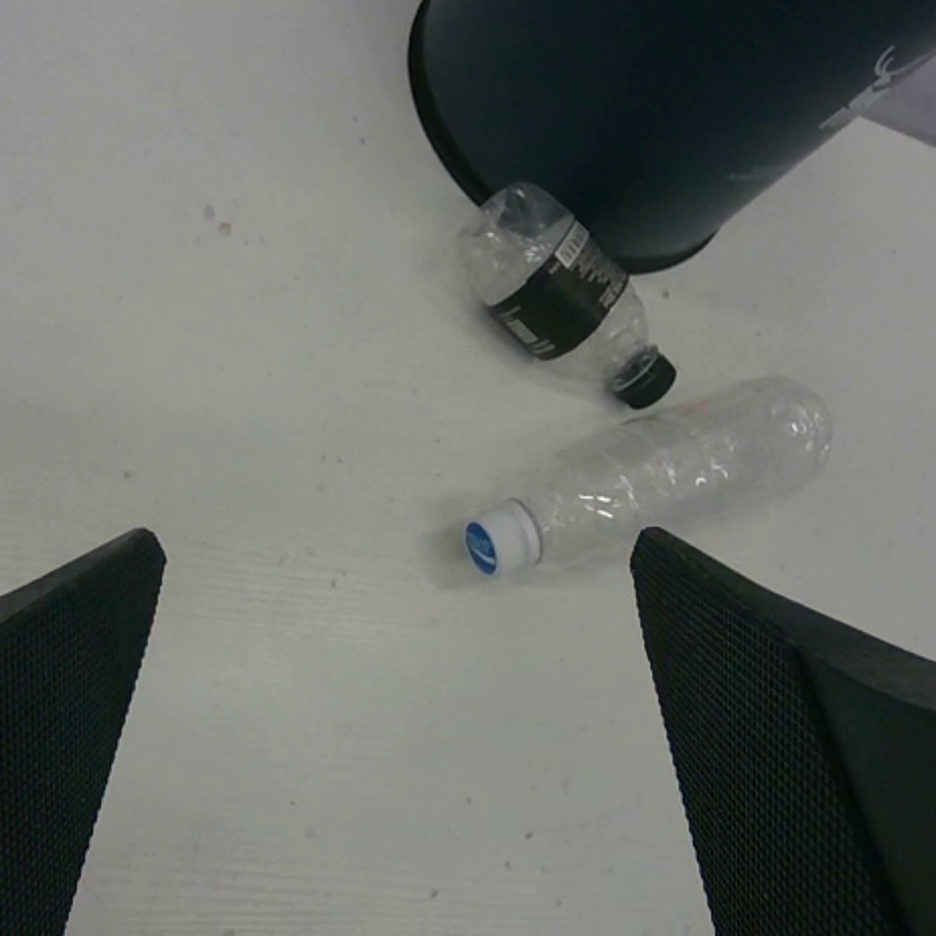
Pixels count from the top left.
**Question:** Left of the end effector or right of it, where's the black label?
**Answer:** Right

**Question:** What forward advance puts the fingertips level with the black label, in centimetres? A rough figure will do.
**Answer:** 23cm

